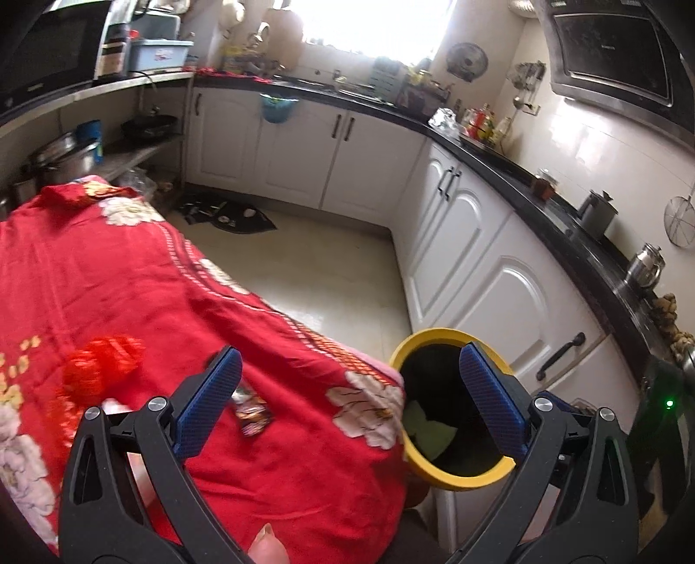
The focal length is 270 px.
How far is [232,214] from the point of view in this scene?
4.428 feet

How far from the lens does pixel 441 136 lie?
968mm

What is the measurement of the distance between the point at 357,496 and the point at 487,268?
617 millimetres

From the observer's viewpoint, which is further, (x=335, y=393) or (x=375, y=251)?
(x=375, y=251)

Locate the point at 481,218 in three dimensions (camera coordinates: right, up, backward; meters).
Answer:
(0.386, 0.164, -0.691)

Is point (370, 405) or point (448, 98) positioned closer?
point (370, 405)

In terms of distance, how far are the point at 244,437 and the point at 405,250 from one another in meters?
1.160

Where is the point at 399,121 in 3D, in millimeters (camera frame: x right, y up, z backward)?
(254, 760, -1140)

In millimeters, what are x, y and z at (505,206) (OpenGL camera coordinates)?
(408, 179, -589)

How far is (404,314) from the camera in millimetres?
1186

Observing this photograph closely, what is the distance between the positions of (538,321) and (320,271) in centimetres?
97.4

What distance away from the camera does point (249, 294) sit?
1.032 ft

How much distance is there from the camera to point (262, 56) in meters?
1.175

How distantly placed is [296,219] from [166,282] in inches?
51.19

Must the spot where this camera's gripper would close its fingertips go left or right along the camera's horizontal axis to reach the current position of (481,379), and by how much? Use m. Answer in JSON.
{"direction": "right", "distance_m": 0.052}

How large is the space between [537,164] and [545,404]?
1506 mm

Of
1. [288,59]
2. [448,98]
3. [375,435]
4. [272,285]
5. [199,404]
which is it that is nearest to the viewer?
[199,404]

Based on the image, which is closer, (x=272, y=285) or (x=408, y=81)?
(x=272, y=285)

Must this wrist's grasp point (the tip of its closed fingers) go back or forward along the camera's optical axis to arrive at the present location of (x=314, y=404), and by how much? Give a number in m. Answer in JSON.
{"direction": "forward", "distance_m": 0.098}

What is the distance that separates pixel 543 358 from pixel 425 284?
61.4 cm

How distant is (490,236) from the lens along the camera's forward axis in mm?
639

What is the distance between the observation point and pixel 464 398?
0.451m

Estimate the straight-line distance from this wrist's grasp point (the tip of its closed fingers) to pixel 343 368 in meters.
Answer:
0.132

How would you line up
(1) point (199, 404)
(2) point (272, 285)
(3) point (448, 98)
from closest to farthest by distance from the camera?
1. (1) point (199, 404)
2. (2) point (272, 285)
3. (3) point (448, 98)

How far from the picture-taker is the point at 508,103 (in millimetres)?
1274

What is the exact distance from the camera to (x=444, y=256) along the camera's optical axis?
2.889 feet

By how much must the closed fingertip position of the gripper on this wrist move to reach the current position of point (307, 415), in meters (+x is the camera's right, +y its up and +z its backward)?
(-0.035, -0.089, -0.081)
